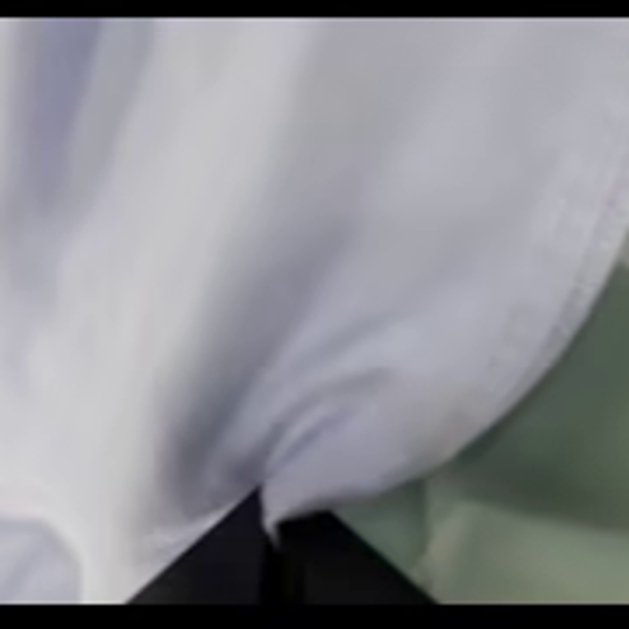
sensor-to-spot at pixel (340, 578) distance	138 mm
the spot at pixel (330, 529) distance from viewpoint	155 mm
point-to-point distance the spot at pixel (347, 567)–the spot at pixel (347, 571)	1 mm
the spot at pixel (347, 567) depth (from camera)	141 mm
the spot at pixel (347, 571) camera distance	140 mm
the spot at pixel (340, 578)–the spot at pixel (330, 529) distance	18 mm
